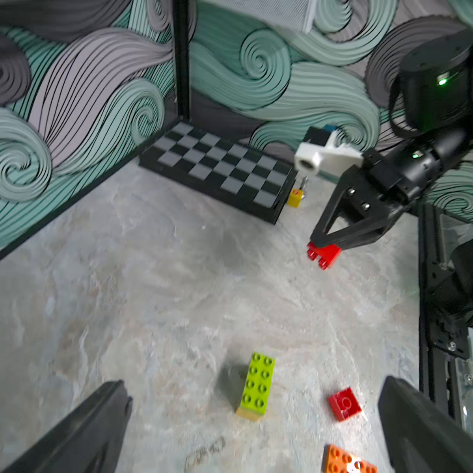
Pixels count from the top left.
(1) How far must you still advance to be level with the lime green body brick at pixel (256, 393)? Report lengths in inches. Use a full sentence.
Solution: The forward distance from the fingertips along the tool axis to the lime green body brick at pixel (256, 393) is 6.1 in.
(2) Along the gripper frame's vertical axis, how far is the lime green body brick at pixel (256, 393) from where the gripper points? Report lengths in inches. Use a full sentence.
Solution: Relative to where the jaws point in the wrist view, the lime green body brick at pixel (256, 393) is 8.8 in down.
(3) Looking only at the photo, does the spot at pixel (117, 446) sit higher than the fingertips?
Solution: No.
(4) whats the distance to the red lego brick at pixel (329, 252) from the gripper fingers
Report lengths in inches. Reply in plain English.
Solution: Distance from the fingertips to the red lego brick at pixel (329, 252): 8.7 in.
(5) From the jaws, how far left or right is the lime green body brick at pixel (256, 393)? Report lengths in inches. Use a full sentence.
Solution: To be in line with the lime green body brick at pixel (256, 393), the fingertips should slide 0.2 in right.
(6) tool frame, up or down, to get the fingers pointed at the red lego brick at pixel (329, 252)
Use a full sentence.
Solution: In gripper coordinates, the vertical direction toward the red lego brick at pixel (329, 252) is down.
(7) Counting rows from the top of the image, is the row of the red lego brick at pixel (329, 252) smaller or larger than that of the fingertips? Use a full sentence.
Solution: The row number is smaller for the red lego brick at pixel (329, 252).
